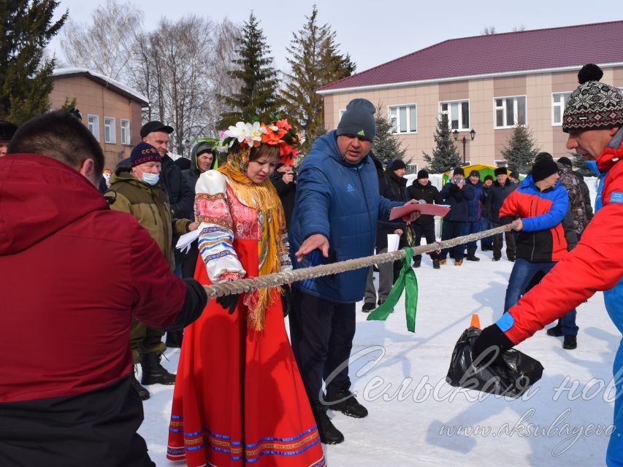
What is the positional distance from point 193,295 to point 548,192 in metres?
4.77

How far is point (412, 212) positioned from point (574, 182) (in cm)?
528

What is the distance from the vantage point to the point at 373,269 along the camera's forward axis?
1074 centimetres

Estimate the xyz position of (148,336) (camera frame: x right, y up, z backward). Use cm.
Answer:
(-126, -80, -466)

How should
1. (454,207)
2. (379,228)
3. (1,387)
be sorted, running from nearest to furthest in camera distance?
(1,387) < (379,228) < (454,207)

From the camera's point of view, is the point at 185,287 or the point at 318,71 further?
the point at 318,71

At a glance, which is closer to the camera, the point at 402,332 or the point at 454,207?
the point at 402,332

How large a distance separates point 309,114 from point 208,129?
9.37m

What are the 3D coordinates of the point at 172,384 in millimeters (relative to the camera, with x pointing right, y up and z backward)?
(-1113, -1216, -4832)

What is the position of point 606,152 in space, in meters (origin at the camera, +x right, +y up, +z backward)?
(1.06, 0.29, -2.15)

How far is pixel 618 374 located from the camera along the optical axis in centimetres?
224

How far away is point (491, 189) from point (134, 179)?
10143 millimetres

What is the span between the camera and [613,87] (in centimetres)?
225

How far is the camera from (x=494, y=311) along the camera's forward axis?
25.1 ft

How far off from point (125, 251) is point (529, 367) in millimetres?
1528

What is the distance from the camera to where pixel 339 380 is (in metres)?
4.18

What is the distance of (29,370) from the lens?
1628mm

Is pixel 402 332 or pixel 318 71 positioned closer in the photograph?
pixel 402 332

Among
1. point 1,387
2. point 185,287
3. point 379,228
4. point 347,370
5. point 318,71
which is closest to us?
point 1,387

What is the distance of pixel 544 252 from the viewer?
19.3 feet

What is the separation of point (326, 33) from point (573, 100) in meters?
36.8

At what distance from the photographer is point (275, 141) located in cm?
329

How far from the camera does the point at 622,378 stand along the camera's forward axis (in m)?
2.23
